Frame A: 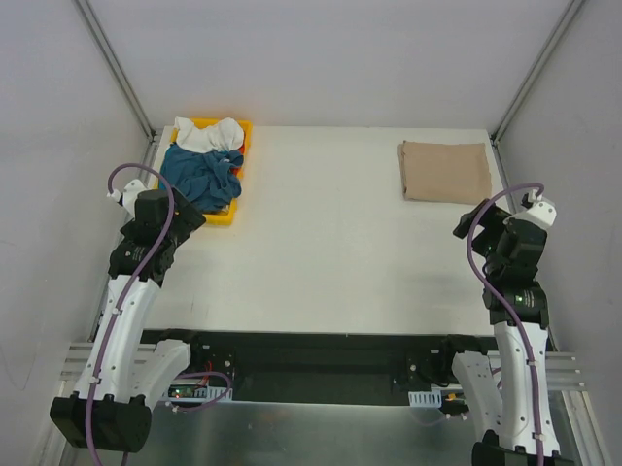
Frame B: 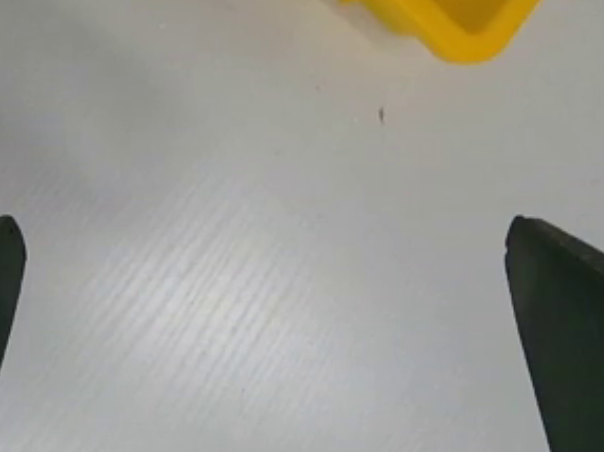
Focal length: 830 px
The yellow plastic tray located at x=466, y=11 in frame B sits thirty-two centimetres from the camera.
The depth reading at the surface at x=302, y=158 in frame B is thirty-five centimetres.
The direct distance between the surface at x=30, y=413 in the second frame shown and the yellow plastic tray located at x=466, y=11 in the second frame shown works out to twenty-three centimetres.
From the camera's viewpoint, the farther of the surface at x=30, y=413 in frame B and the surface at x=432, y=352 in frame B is the surface at x=432, y=352 in frame B.
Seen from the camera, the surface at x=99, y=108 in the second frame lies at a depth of thirty-two centimetres.
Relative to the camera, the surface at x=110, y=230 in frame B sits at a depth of thirty-three centimetres.
